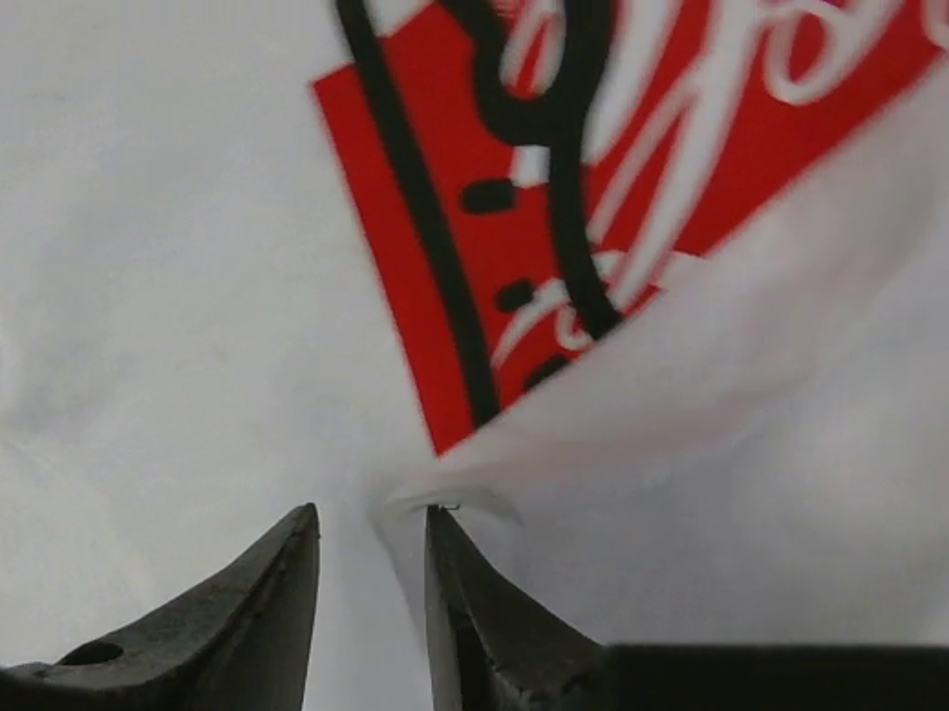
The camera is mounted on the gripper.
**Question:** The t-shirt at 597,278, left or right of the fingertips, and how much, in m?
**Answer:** 0.04 metres right

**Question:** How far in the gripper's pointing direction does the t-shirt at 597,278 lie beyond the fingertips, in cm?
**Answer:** About 3 centimetres

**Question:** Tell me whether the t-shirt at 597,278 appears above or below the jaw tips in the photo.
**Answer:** Above

